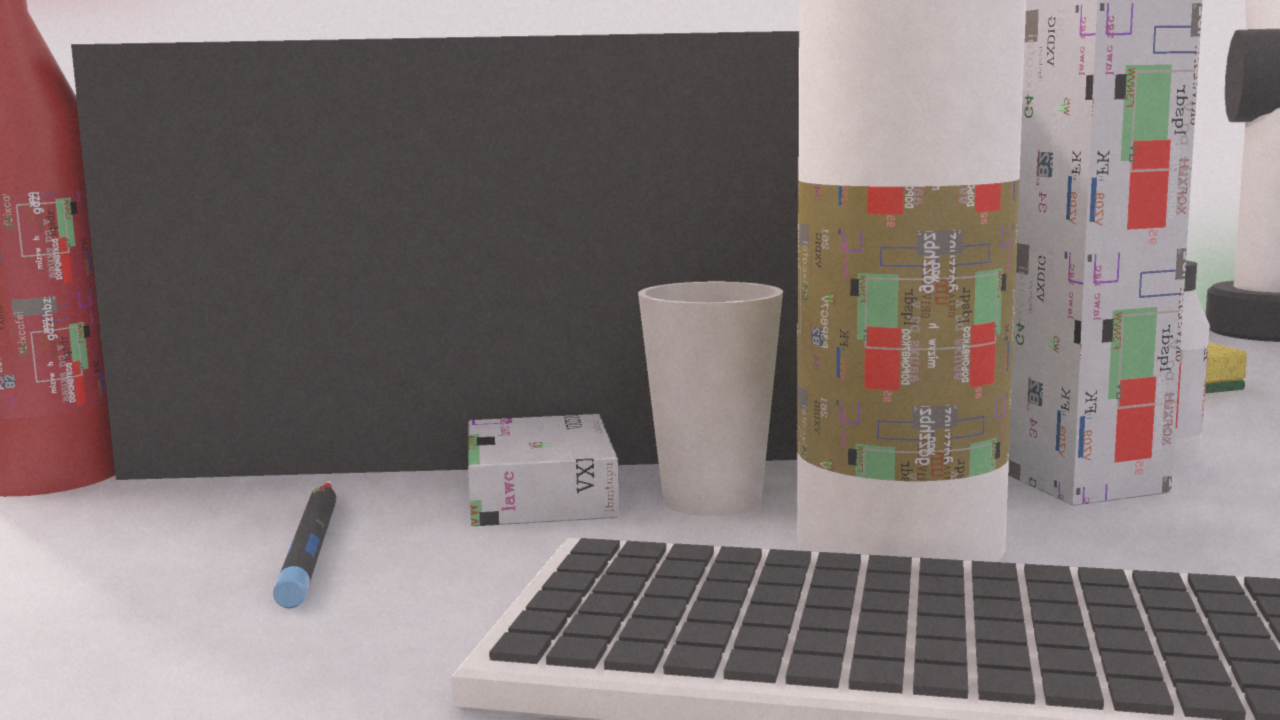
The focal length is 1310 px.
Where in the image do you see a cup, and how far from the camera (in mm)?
(711, 390), 585 mm

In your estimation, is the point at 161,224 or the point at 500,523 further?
the point at 161,224

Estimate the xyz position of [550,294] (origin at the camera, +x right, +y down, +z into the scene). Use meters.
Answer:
(-0.046, -0.033, 0.669)

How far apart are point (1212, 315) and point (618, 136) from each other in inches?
22.92

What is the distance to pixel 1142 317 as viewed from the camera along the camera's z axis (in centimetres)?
59.9

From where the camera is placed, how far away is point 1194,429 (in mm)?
665

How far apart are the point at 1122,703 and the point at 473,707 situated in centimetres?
19.5

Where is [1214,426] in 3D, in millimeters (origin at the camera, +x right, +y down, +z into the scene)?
(325, 38, 742)

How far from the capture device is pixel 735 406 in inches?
23.17

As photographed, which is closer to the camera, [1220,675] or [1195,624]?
[1220,675]

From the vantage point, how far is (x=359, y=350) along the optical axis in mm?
671

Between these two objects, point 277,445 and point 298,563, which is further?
point 277,445

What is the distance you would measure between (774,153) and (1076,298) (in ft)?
0.540

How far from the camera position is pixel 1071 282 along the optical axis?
1.947ft

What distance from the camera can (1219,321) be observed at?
3.291 ft

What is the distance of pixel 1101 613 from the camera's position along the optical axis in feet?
1.444

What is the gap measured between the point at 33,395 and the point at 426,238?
208mm

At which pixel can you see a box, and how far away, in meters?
(541, 470), 0.593 meters

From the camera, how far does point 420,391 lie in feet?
2.218
